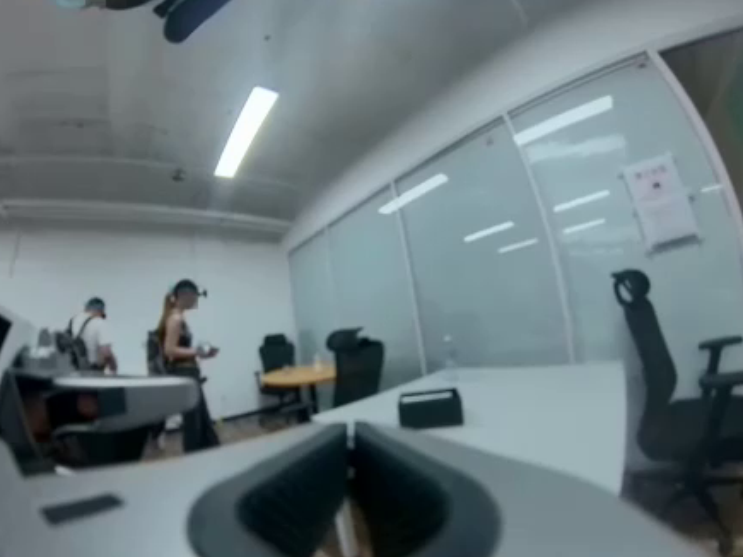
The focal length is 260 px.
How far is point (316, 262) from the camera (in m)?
3.313
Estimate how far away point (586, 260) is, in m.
1.140
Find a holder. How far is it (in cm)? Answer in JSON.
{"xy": [432, 410], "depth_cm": 73.7}
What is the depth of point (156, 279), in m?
2.998
